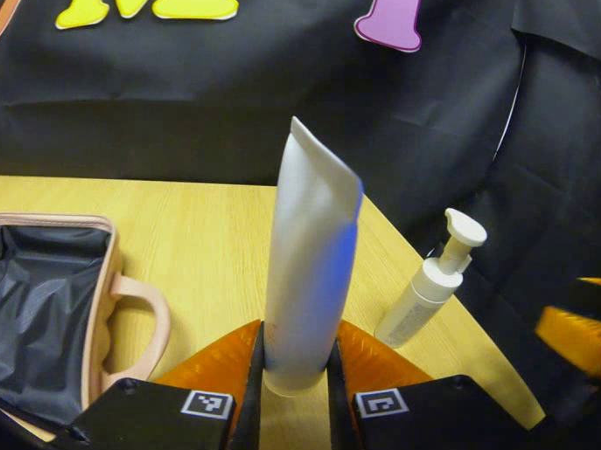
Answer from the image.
What's the depth to point [64, 196]? In cm, please.
=> ~36.6 cm
How far does point [317, 59] lie from the point of view of this shot? In cm, please.
=> ~40.4 cm
What's farther from the viewpoint: point [365, 50] or point [529, 273]?
=> point [529, 273]
For the log: distance between point [529, 273] and point [317, 59]? In cm, please.
=> ~76.0 cm
